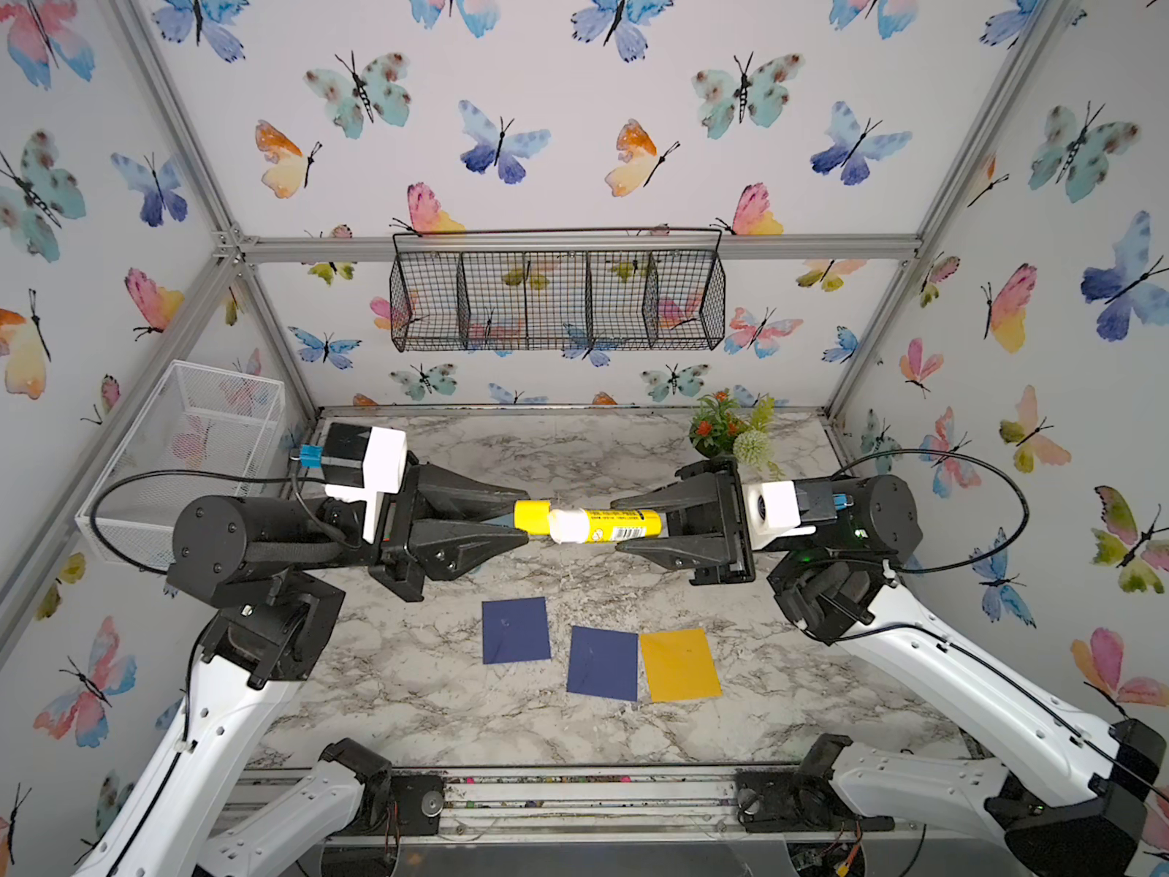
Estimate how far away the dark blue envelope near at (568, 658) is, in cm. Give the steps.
Endpoints: (565, 692), (571, 625)
Actual size ≈ 10.7 cm
Size in pixels = sqrt((571 - 565)^2 + (692 - 625)^2) = 67 px
Focal length ≈ 550 px
Depth = focal length * actual size / size in pixels = 550 * 10.7 / 67 = 87.8 cm
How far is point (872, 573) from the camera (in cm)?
48.5
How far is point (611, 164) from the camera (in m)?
0.877
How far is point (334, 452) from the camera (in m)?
0.326
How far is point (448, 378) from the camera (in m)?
1.221
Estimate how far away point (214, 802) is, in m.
0.396
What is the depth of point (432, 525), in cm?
38.3
